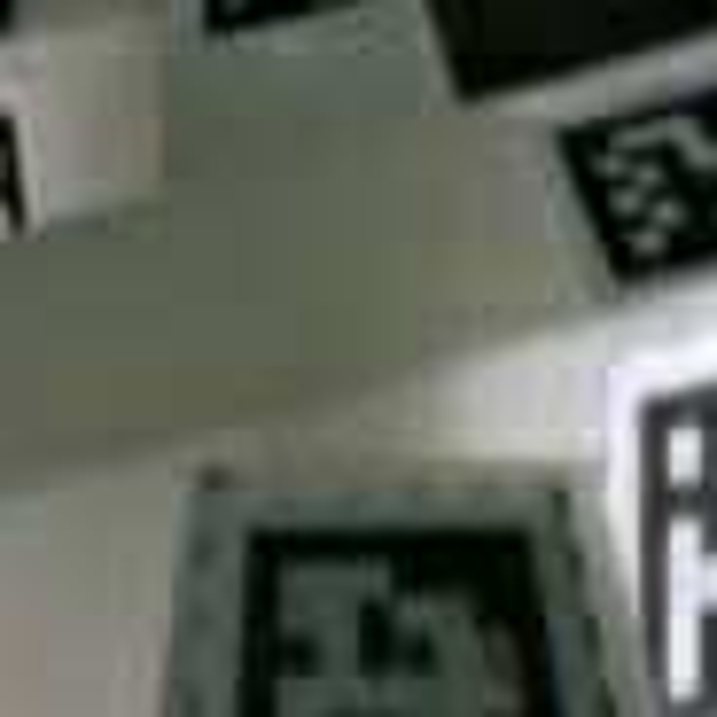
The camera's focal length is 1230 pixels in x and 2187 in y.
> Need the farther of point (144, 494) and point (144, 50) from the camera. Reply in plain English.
Between point (144, 50) and point (144, 494), the one that lies farther from the camera is point (144, 50).
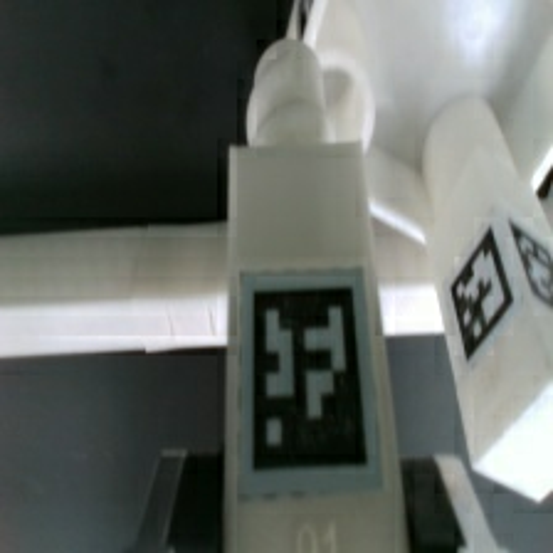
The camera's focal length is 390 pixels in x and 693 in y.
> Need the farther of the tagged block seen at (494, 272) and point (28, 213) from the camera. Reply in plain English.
Between point (28, 213) and the tagged block seen at (494, 272), the one that lies farther from the camera is point (28, 213).
